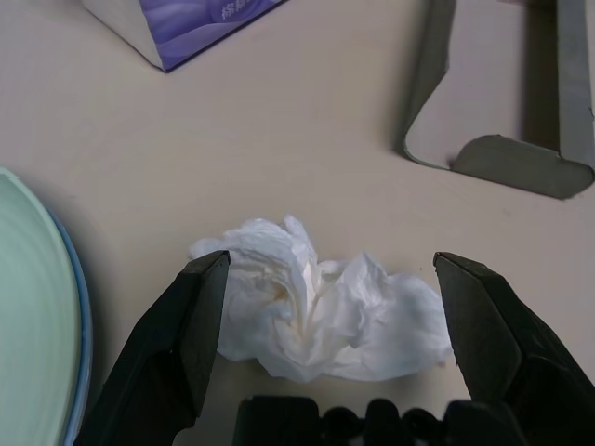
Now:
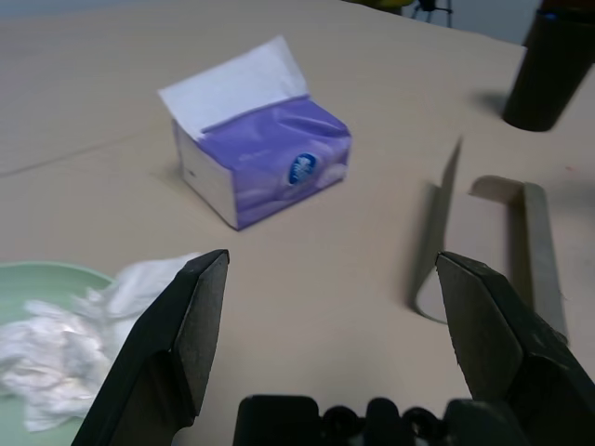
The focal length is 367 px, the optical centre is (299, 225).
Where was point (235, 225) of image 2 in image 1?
[160, 64]
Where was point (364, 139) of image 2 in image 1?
out of view
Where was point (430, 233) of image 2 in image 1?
[423, 53]
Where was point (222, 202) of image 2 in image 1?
[136, 30]
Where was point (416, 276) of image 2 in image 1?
[406, 111]
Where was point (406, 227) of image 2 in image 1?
[392, 47]
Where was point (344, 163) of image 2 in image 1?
out of view
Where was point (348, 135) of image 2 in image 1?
out of view
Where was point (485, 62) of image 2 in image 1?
out of view
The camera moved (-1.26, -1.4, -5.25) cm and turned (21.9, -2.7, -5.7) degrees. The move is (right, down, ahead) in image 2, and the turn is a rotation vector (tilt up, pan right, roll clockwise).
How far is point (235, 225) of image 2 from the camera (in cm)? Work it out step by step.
Match in image 1: (160, 64)
Lens distortion: small
Corrected for the turn = (160, 64) rotated by (-21.9, 2.7, 5.7) degrees = (199, 204)
Parallax in x = 199 - 235 = -36 px
Pixels from centre = 199 - 299 = -100 px
Depth = (focal length × move right - pixels from centre × move ahead) / parallax = (367 × (-1.26) - (-100) × (-5.25)) / (-36) = (-462.42 - 525) / (-36) = -987.42 / (-36) = 27.4 cm
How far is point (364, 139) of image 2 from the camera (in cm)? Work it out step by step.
Match in image 1: out of view, so can't triangulate
Depth ≈ 39.5 cm
